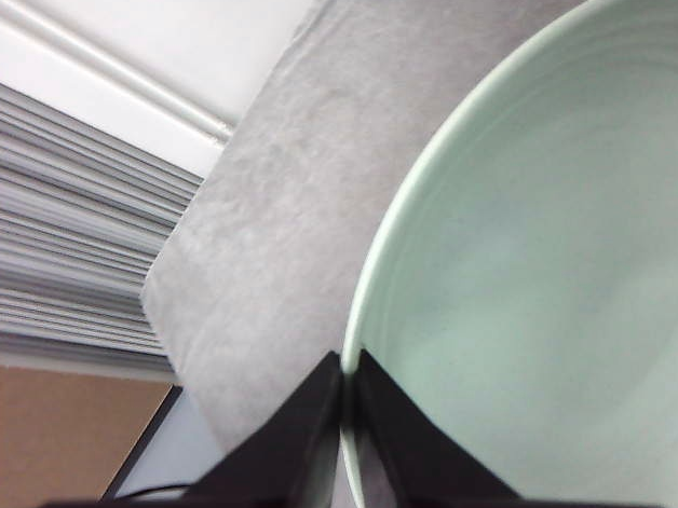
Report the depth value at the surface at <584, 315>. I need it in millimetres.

Close to 161 mm.

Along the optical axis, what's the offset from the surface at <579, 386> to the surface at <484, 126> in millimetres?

Something like -55 mm.

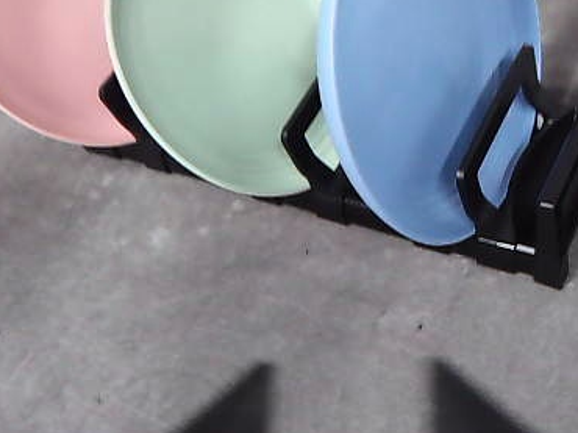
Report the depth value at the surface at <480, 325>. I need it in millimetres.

Close to 392 mm.

